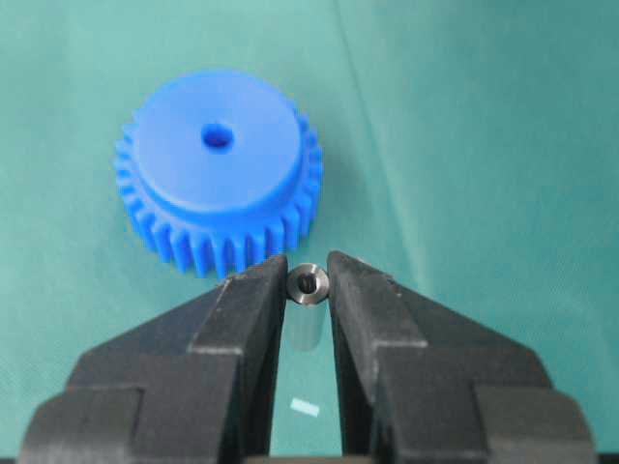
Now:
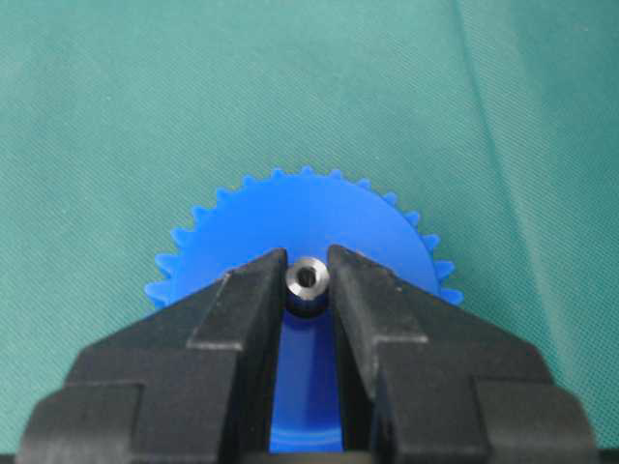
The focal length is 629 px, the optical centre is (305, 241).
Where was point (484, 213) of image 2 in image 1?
[343, 110]
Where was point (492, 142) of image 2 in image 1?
[351, 67]
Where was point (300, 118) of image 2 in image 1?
[219, 55]
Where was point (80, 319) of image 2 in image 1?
[68, 180]
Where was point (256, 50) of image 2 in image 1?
[190, 14]
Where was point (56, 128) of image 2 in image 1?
[49, 64]
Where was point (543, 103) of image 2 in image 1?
[385, 43]
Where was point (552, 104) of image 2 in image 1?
[392, 43]
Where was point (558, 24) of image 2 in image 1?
out of view
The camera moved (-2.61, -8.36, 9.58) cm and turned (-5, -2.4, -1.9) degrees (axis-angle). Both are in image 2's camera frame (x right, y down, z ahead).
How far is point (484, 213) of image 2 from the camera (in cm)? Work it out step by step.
Same point in image 1: (343, 110)
Lens distortion: small
Corrected for the turn = (343, 110) rotated by (5, 2.4, 1.9) degrees = (376, 53)
Disparity in y = 53 - 213 = -160 px
Pixels from centre = 53 - 241 = -188 px
Depth = (focal length * move down - pixels from centre * move ahead) / disparity = (629 * (-8.36) - (-188) * 9.58) / (-160) = (-5258.44 - (-1801.04)) / (-160) = -3457.4 / (-160) = 21.6 cm
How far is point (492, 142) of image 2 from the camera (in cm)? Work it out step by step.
Same point in image 1: (351, 67)
Lens distortion: small
Corrected for the turn = (351, 67) rotated by (5, 2.4, 1.9) degrees = (386, 8)
Disparity in y = 8 - 142 = -134 px
Pixels from centre = 8 - 241 = -233 px
Depth = (focal length * move down - pixels from centre * move ahead) / disparity = (629 * (-8.36) - (-233) * 9.58) / (-134) = (-5258.44 - (-2232.14)) / (-134) = -3026.3 / (-134) = 22.6 cm
